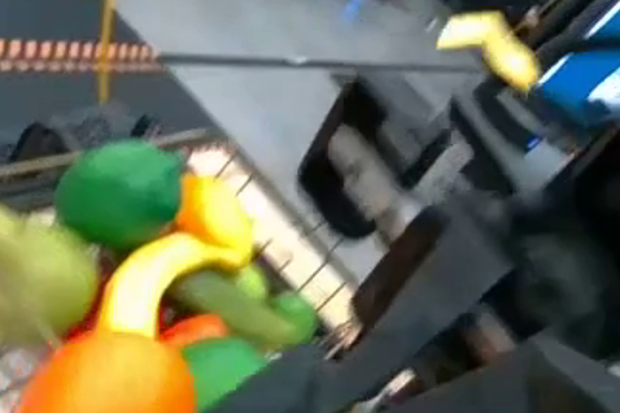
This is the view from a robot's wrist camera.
[request] Robot, is the cucumber at [208, 291] under 20 centimeters from your finger tips? Write 1 for yes and 0 for no.
[reply] 0
[request] my fingertips and the pear at [23, 269]: how far apart? Answer in cm.
[reply] 31 centimeters
